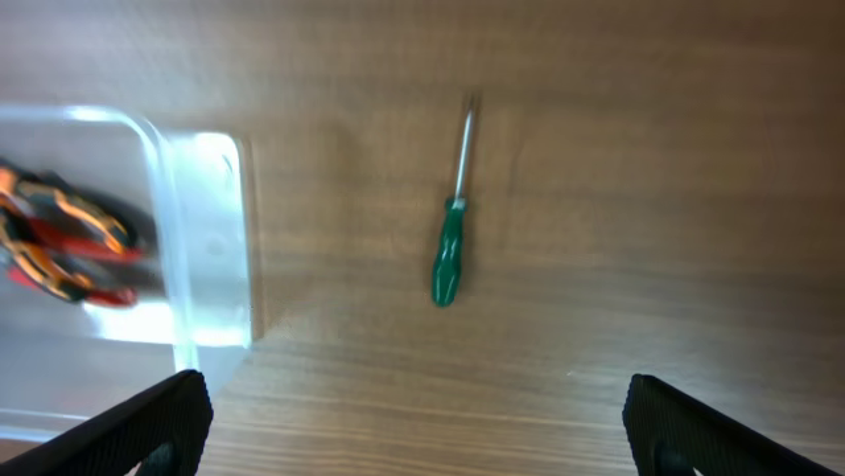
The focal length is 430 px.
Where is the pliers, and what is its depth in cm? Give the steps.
Position in the image: (33, 239)
Edges: (50, 294), (79, 193)
Apparent size = √((79 - 50)² + (294 - 193)²) = 105 px
Actual size ≈ 7.6 cm
Depth = focal length × actual size / apparent size = 430 × 7.6 / 105 = 31.1 cm
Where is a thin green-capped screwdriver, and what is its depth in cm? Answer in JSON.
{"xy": [446, 259], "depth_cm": 27.7}
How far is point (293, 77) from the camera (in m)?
0.271
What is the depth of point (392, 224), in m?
0.289
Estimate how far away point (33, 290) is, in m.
0.331
